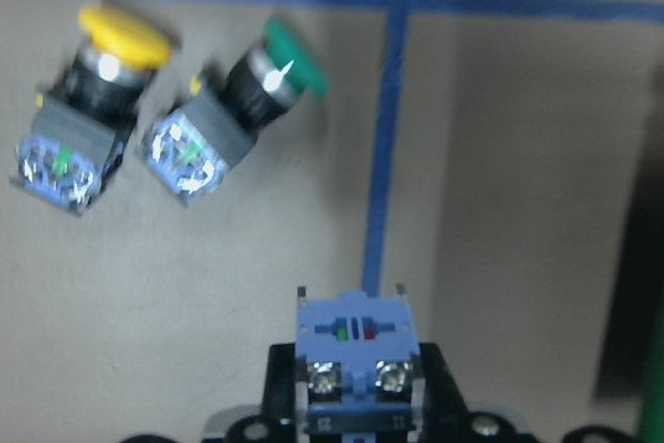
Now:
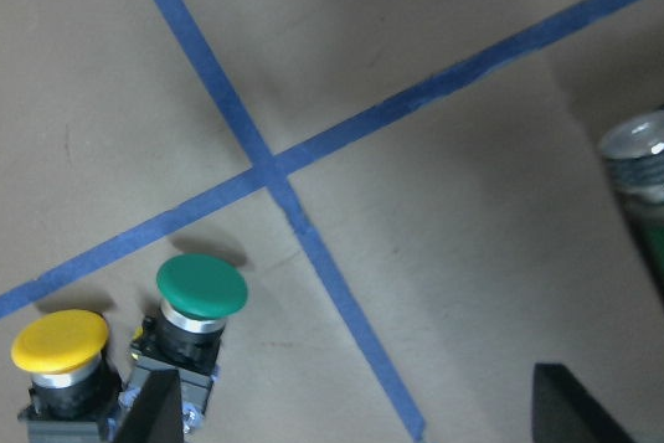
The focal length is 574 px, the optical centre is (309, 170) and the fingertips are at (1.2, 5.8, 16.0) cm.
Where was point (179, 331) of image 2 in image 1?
[255, 86]
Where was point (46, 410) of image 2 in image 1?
[73, 94]
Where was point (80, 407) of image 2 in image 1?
[106, 114]
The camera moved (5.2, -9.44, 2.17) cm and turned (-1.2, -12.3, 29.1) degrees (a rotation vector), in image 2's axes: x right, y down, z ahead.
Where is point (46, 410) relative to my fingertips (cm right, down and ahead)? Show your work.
Same point in image 1: (73, 94)
Lens distortion: small
With the camera's turn undone = (73, 94) rotated by (1.2, 12.3, -29.1) degrees = (193, 175)
Parallax in y = 175 - 410 = -235 px
Pixels from centre = 175 - 170 = 5 px
Depth = (focal length * move down - pixels from centre * move ahead) / parallax = (574 * (-9.44) - 5 * 2.17) / (-235) = (-5418.56 - 10.85) / (-235) = -5429.41 / (-235) = 23.1 cm
Right of the camera = (x - centre x) * depth / focal length = (46 - 309) * 23.1 / 574 = -10.6 cm
Down from the camera = (y - centre y) * depth / focal length = (410 - 170) * 23.1 / 574 = 9.7 cm
From the fingertips = (right, down, depth) - fingertips = (-10.6, 9.7, 23.1) - (1.2, 5.8, 16.0) = (-11.8, 3.9, 7.1) cm
Between the fingers? no
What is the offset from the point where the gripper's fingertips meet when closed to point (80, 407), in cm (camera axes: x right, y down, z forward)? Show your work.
Same point in image 1: (106, 114)
Lens distortion: small
With the camera's turn undone = (106, 114) rotated by (1.2, 12.3, -29.1) degrees = (227, 176)
Parallax in y = 176 - 407 = -231 px
Pixels from centre = 176 - 170 = 6 px
Depth = (focal length * move down - pixels from centre * move ahead) / parallax = (574 * (-9.44) - 6 * 2.17) / (-231) = (-5418.56 - 13.02) / (-231) = -5431.58 / (-231) = 23.5 cm
Right of the camera = (x - centre x) * depth / focal length = (80 - 309) * 23.5 / 574 = -9.4 cm
Down from the camera = (y - centre y) * depth / focal length = (407 - 170) * 23.5 / 574 = 9.7 cm
From the fingertips = (right, down, depth) - fingertips = (-9.4, 9.7, 23.5) - (1.2, 5.8, 16.0) = (-10.6, 3.9, 7.5) cm
Between the fingers? no
